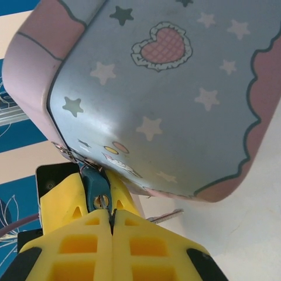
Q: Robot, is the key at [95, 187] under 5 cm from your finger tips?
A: Yes
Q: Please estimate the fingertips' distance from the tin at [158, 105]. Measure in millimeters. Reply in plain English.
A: The gap between the jaw tips and the tin at [158, 105] is about 52 mm.
